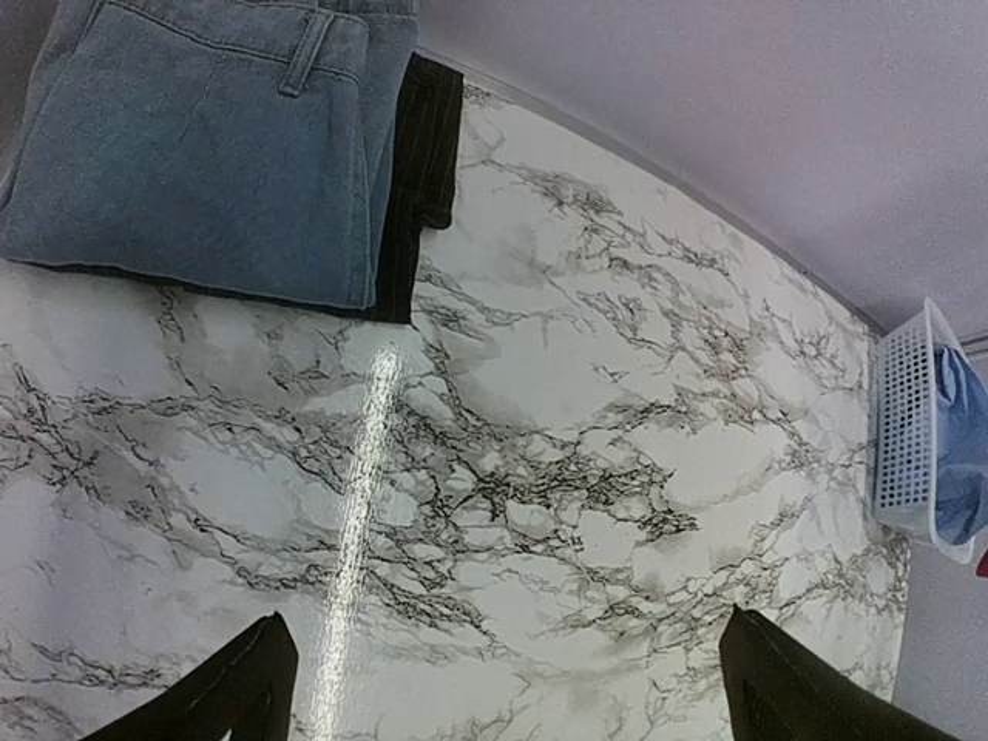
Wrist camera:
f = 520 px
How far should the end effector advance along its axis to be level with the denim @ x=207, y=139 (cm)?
Approx. 19cm.
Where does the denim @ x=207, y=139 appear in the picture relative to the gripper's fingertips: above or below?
Above.
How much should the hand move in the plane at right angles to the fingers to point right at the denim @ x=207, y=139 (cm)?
16cm left; 11cm up.
